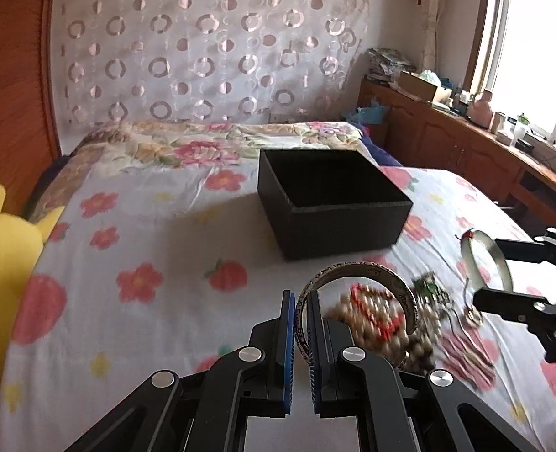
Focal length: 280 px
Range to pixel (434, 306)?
Around 222 mm.
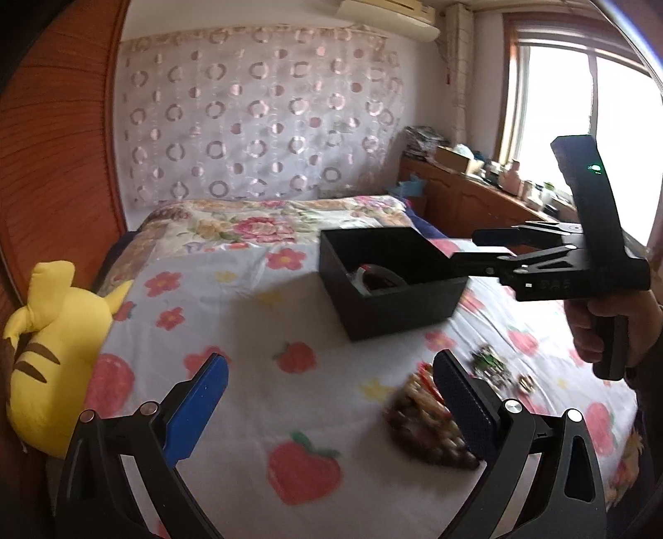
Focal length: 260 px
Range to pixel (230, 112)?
Around 1483 mm.
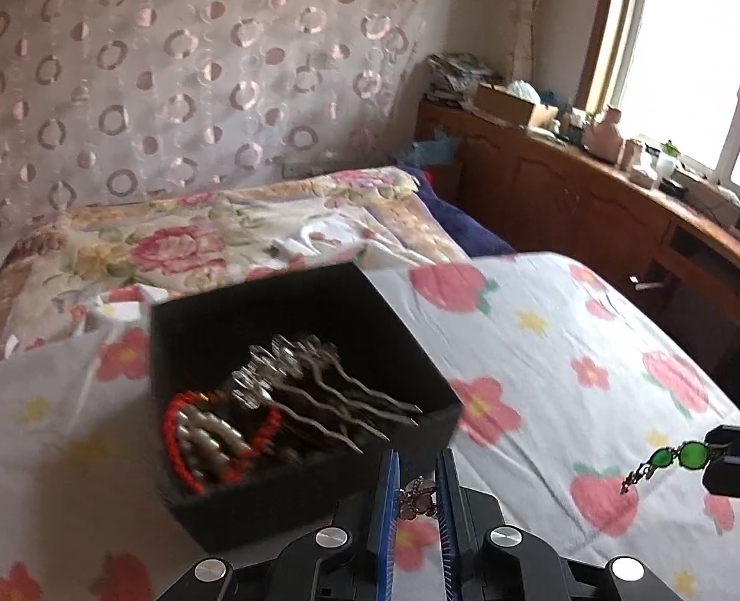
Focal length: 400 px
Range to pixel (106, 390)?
Around 220 mm.
